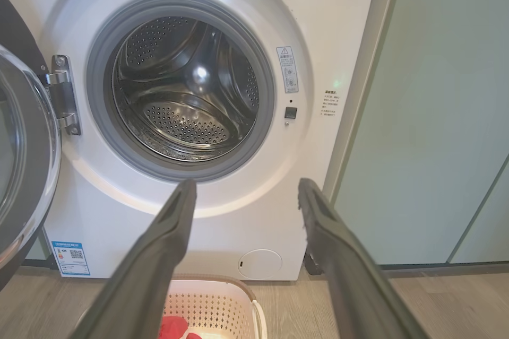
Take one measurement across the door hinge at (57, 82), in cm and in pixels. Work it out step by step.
Real span: about 12.5 cm
Edges: (53, 56), (66, 130)
Span in pixels = sqrt((66 - 53)^2 + (130 - 56)^2) = 75 px
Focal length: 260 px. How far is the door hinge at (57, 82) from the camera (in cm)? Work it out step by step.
Distance from the camera = focal length * real span / span in pixels = 260 * 12.5 / 75 = 43.3 cm
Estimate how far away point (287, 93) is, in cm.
48.3
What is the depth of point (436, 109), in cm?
52.1
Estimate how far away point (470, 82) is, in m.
0.51
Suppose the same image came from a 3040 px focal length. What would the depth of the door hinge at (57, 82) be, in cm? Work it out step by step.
Distance from the camera = focal length * real span / span in pixels = 3040 * 12.5 / 75 = 506.7 cm
